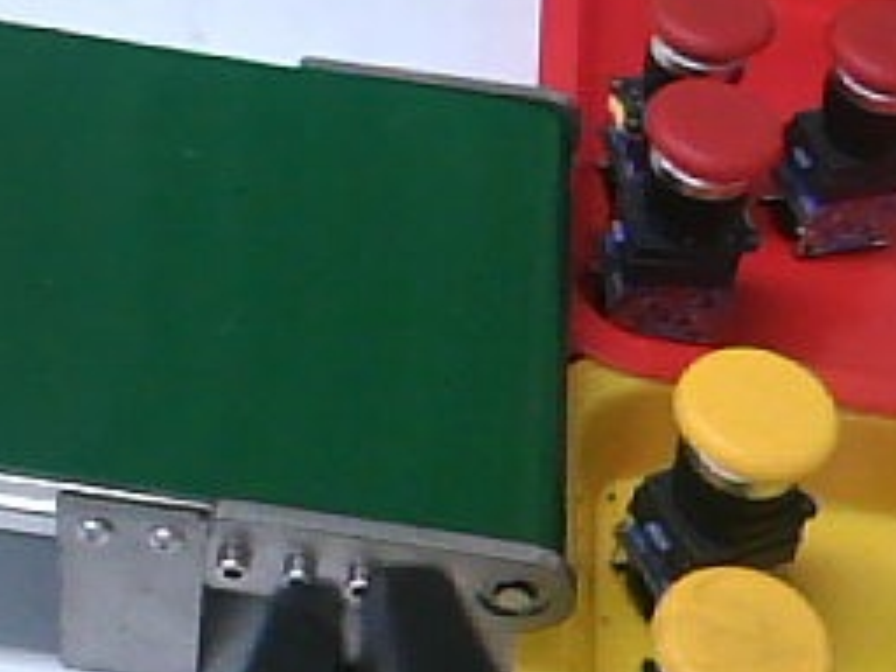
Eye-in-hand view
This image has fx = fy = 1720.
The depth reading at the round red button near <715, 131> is 46.0 cm.
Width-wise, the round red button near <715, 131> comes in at 3.6 cm.
